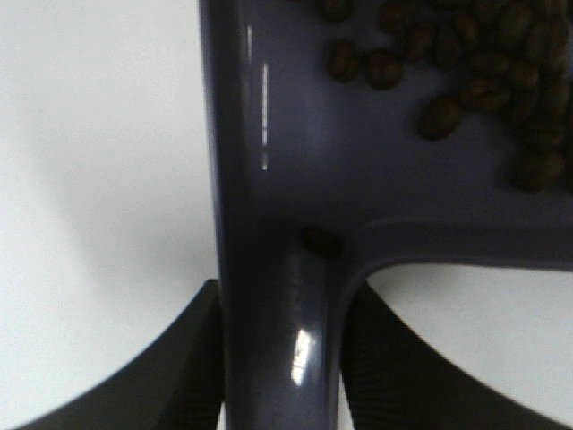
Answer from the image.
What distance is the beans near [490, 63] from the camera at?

approx. 11.8 centimetres

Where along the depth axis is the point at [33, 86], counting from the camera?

approx. 12.4 centimetres

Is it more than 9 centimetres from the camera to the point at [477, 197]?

yes

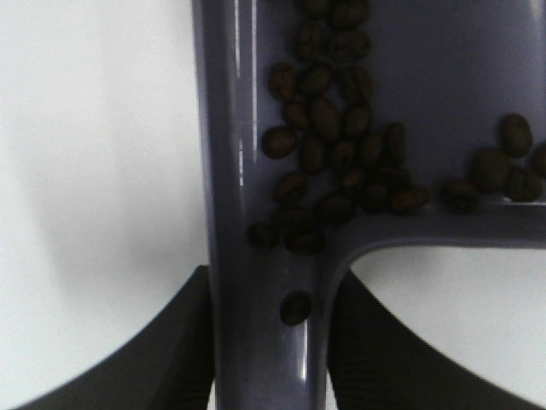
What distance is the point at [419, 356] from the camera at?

approx. 7.5 centimetres

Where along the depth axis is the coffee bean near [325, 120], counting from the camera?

approx. 12.2 centimetres

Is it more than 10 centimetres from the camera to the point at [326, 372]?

yes

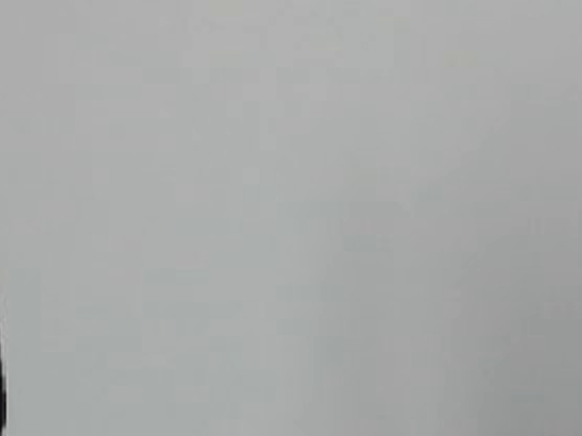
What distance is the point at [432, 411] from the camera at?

approx. 38.6 centimetres

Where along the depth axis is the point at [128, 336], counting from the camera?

approx. 42.1 centimetres

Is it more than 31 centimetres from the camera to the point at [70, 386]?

yes

